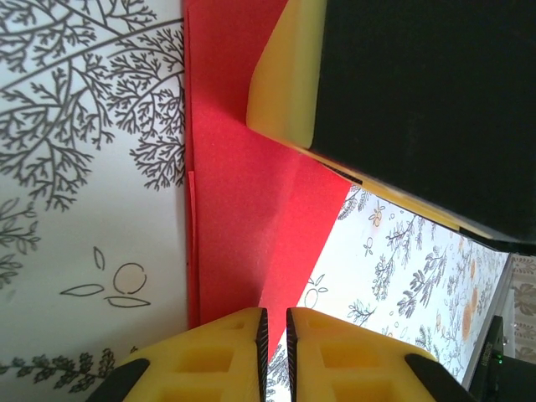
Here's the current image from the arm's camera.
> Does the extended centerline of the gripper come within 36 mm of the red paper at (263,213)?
Yes.
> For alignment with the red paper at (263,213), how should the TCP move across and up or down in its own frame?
Left: 4 mm / up: 25 mm.
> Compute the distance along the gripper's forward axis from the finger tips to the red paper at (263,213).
About 18 mm.
